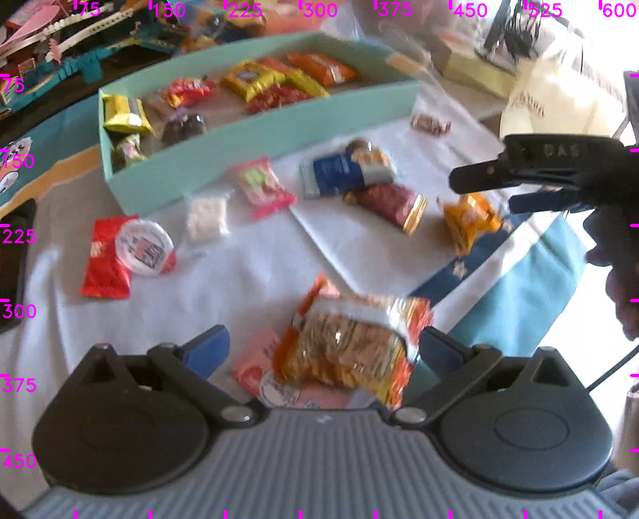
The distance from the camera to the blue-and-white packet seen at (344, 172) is 28 cm.
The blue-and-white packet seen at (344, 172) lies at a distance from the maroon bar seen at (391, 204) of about 5 cm.
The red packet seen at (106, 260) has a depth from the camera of 20 cm.
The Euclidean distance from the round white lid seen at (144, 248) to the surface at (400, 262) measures 21 cm.
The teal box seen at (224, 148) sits 25 cm from the camera.
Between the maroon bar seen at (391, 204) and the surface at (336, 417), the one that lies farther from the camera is the maroon bar seen at (391, 204).
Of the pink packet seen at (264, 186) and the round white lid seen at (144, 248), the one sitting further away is the pink packet.
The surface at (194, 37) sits 37 cm from the camera.
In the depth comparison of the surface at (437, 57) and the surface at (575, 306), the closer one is the surface at (575, 306).
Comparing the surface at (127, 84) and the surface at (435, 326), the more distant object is the surface at (127, 84).
